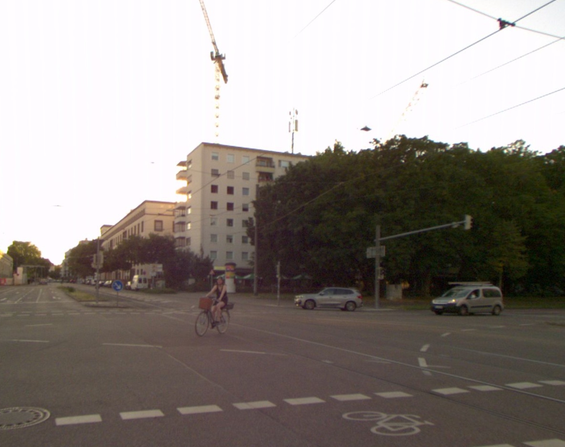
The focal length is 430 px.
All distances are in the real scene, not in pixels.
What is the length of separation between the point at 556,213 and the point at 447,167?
12.5 meters

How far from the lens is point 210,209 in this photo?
2976 inches

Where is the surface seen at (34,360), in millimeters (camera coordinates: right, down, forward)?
(-5051, 2742, 7730)

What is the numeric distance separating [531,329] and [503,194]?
34926 millimetres

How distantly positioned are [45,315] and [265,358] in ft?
41.6

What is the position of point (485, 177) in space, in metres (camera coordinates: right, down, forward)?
(16.84, -3.65, 43.44)

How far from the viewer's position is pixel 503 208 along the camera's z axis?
5409 centimetres

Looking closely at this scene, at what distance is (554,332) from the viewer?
18454mm

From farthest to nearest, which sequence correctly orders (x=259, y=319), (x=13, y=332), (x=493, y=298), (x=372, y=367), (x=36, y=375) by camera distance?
(x=493, y=298), (x=259, y=319), (x=13, y=332), (x=372, y=367), (x=36, y=375)

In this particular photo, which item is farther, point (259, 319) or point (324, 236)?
point (324, 236)

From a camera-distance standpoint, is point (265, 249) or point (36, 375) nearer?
point (36, 375)

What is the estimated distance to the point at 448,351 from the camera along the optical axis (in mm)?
11852

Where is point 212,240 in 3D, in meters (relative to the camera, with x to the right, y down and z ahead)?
(-12.34, 2.85, 72.11)

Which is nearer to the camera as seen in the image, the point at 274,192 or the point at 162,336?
the point at 162,336

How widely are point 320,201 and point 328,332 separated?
26337 mm

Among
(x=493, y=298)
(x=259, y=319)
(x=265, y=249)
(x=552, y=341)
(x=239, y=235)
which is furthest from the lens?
(x=239, y=235)

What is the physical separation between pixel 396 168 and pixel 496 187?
375 inches

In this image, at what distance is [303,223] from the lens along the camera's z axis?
4030 cm

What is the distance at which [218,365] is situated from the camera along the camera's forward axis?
845 cm

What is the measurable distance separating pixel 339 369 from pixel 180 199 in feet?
240

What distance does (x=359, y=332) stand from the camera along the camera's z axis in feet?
51.0

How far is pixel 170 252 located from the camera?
2445 inches

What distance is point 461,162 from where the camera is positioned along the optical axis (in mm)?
44807
